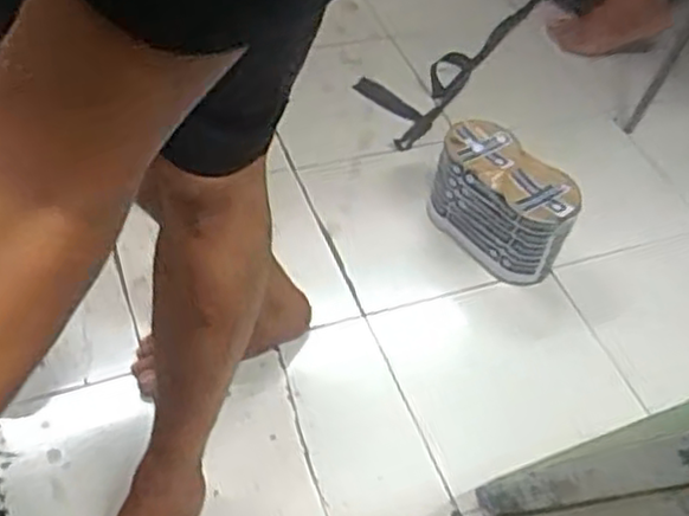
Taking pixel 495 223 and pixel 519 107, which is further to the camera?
pixel 519 107

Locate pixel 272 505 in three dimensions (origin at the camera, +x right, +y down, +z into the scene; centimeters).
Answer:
(-8.3, 28.8, 94.5)

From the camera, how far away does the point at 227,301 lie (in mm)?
715

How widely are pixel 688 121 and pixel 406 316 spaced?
0.882 meters

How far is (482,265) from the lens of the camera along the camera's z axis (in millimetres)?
1196

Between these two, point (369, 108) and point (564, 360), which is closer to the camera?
point (564, 360)

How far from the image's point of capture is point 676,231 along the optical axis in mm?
1281

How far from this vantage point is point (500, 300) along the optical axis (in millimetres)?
1232

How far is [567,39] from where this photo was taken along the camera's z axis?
5.060 feet

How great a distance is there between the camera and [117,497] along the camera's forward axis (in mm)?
920

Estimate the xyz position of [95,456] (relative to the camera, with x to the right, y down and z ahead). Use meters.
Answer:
(-0.289, 0.230, 0.942)

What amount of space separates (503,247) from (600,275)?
0.295 meters

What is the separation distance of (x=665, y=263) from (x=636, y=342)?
0.440ft

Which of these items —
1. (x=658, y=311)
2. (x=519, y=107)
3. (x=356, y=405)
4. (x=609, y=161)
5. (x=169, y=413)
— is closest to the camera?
(x=169, y=413)

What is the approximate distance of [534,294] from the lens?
119.7cm

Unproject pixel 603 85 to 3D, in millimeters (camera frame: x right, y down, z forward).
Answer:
(471, -314, 1472)

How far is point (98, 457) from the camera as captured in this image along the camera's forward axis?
3.095 ft

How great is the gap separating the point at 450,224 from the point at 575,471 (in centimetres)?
52.7

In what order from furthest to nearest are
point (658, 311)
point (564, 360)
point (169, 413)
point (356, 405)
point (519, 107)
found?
point (519, 107) > point (658, 311) > point (564, 360) > point (356, 405) > point (169, 413)

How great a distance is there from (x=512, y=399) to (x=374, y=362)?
0.782ft

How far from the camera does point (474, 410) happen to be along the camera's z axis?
120.2cm

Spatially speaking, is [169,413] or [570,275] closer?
[169,413]

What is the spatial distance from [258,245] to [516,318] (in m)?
0.589
